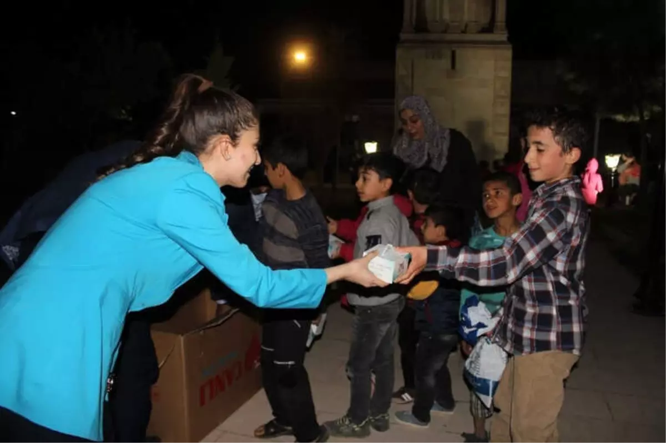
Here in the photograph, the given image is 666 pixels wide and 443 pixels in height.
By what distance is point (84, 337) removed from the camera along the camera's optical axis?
194 cm

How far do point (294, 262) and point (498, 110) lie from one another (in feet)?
29.0

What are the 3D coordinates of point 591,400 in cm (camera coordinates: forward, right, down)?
(503, 198, 137)

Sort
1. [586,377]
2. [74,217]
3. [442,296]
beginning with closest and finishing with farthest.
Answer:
1. [74,217]
2. [442,296]
3. [586,377]

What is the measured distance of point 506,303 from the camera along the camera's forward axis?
3199 mm

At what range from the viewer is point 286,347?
3.89 metres

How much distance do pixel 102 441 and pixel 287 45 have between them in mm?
27576

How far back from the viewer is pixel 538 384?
304 centimetres

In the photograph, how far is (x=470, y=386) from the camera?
14.2 feet

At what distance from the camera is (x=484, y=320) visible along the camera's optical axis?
12.7ft

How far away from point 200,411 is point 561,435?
2.41 metres

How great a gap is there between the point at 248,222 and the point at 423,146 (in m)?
2.02

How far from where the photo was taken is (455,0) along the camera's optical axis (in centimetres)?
1130

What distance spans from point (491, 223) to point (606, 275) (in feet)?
8.60

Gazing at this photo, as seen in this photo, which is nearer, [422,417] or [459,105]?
[422,417]

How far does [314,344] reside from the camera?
6254 millimetres

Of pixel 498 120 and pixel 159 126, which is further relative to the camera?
pixel 498 120

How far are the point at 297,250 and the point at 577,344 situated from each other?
5.17 feet

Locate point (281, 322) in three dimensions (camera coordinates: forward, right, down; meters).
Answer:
(3.87, -0.30, 0.60)

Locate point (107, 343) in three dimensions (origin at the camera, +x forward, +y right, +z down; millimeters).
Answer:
(2008, -686, 372)

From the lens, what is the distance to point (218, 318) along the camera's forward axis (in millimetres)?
4191

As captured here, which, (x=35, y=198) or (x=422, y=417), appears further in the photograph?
(x=422, y=417)

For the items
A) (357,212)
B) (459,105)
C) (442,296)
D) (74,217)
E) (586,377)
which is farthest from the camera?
(357,212)
